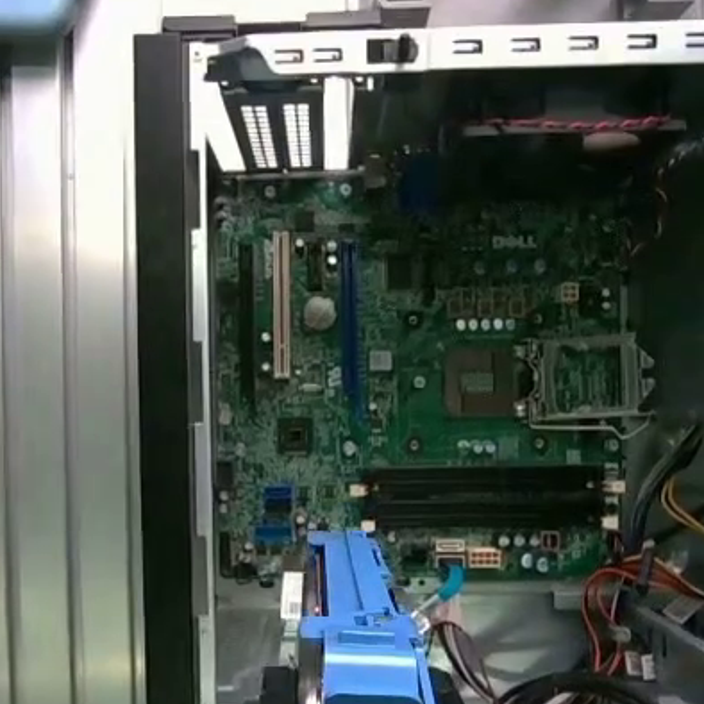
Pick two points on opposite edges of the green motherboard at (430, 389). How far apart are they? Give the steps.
Physical size ≈ 21.0 cm
Opposite edges: (430, 216), (432, 566)
Size in the image = √((432 - 430)² + (566 - 216)²) = 350 px
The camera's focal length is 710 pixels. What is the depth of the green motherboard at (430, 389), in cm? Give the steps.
Distance = focal length · physical size / size in the image = 710 · 21.0 / 350 = 42.6 cm
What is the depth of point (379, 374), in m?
0.425
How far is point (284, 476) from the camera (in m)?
0.427
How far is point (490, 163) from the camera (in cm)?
31.6
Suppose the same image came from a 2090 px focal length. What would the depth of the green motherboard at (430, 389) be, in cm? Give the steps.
Distance = focal length · physical size / size in the image = 2090 · 21.0 / 350 = 125.4 cm
